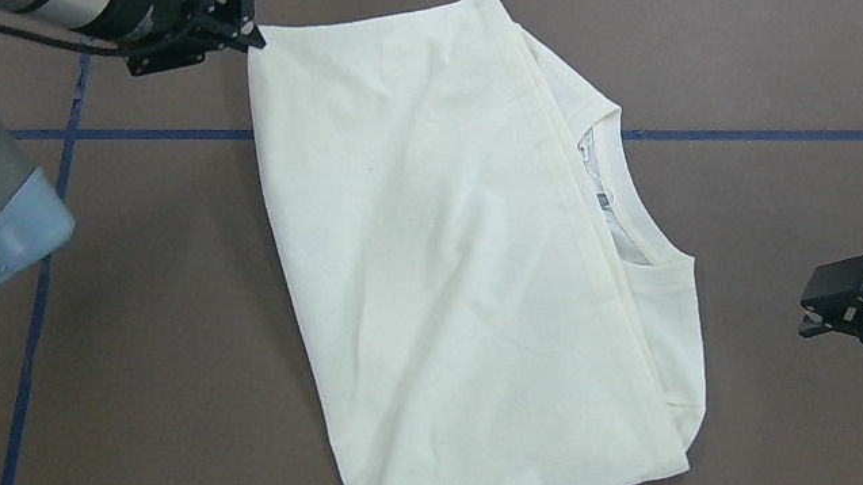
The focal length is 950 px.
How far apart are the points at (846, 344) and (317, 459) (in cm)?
46.5
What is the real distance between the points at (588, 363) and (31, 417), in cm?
47.2
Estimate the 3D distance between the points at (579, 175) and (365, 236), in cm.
20.3
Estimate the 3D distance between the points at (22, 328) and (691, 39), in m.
0.673
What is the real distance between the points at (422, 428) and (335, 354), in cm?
9.9
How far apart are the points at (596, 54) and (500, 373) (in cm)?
33.6
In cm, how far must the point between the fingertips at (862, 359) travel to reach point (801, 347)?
18.7
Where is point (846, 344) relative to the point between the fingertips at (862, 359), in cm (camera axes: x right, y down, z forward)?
5.4, 0.9, 18.9
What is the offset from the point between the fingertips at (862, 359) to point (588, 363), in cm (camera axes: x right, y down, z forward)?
-17.3, 2.4, 17.4
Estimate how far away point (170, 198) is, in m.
0.872
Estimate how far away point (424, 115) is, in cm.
89.7
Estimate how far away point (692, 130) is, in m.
0.900
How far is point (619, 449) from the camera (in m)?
0.787
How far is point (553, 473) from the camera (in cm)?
77.8
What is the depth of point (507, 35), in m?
0.921
